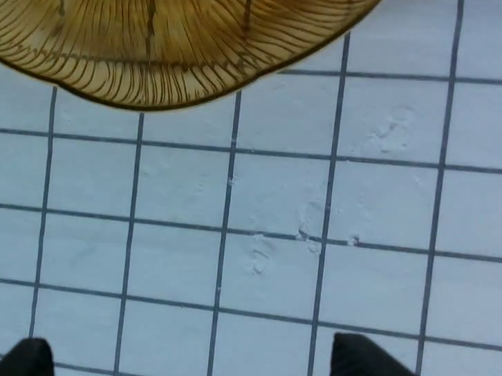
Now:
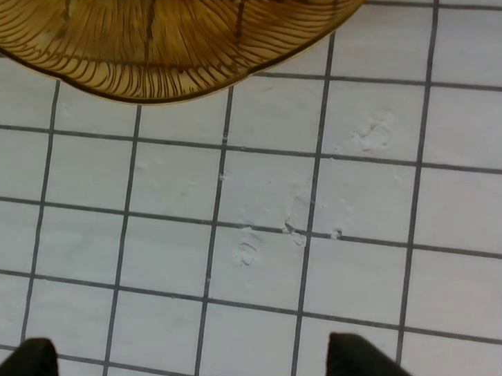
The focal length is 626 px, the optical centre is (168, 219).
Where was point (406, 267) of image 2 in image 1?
[428, 274]
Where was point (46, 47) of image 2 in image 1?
[41, 46]
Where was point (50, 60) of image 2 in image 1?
[46, 62]
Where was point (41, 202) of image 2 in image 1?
[43, 209]
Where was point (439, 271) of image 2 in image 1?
[463, 279]
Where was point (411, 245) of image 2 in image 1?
[432, 252]
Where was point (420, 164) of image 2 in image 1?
[443, 166]
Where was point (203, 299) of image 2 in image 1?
[214, 308]
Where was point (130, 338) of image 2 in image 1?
[139, 348]
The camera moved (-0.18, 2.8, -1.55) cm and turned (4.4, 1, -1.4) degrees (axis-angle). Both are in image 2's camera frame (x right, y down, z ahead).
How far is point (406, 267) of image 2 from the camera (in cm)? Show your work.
Match in image 1: (428, 274)
Lens distortion: small
With the camera's turn undone = (428, 274) rotated by (-4.4, -1, 1.4) degrees = (416, 329)
Parallax in y = 329 - 267 = 62 px
Pixels from centre = 329 - 219 = 110 px
Depth = (focal length * move down - pixels from centre * move ahead) / parallax = (626 * 2.8 - 110 * (-1.55)) / 62 = (1752.8 - (-170.5)) / 62 = 1923.3 / 62 = 31.0 cm
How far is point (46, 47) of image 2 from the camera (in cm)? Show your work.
Match in image 1: (41, 46)
Lens distortion: small
With the camera's turn undone = (41, 46) rotated by (-4.4, -1, 1.4) degrees = (36, 93)
Parallax in y = 93 - 47 = 46 px
Pixels from centre = 93 - 219 = -126 px
Depth = (focal length * move down - pixels from centre * move ahead) / parallax = (626 * 2.8 - (-126) * (-1.55)) / 46 = (1752.8 - 195.3) / 46 = 1557.5 / 46 = 33.9 cm
